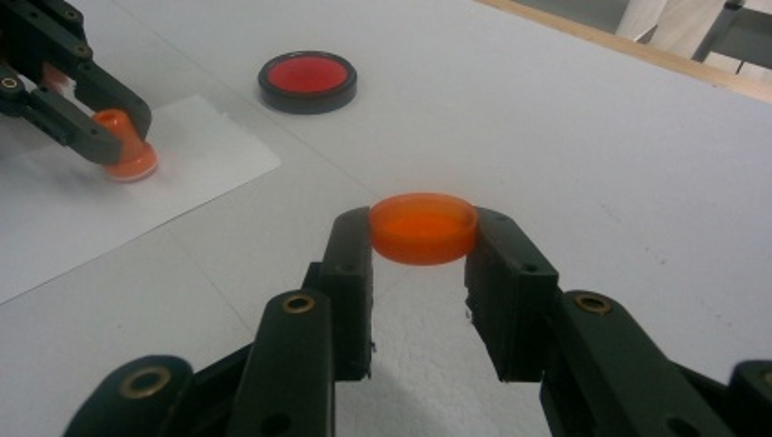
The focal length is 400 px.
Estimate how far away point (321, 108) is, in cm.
26.2
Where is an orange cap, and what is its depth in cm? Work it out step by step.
Location: (135, 168)
Endpoints: (117, 109), (134, 180)
Apparent span = sqrt((134 - 117)^2 + (180 - 109)^2) = 73 px
Actual span ≈ 3.6 cm
Distance from the camera = focal length * actual span / apparent span = 400 * 3.6 / 73 = 19.7 cm
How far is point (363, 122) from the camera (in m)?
0.260
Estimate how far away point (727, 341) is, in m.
0.163
